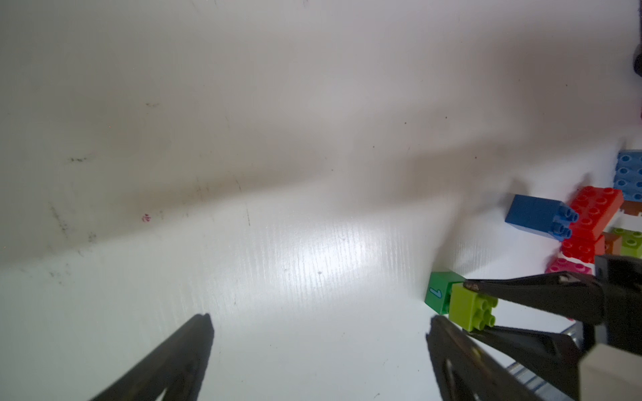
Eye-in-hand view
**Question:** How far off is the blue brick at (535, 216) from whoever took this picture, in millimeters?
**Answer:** 227 mm

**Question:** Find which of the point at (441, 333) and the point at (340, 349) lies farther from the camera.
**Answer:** the point at (340, 349)

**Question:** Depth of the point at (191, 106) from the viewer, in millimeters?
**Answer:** 131 mm

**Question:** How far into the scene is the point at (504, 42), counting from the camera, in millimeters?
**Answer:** 204 mm

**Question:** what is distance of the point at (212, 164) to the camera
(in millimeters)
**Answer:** 140 mm

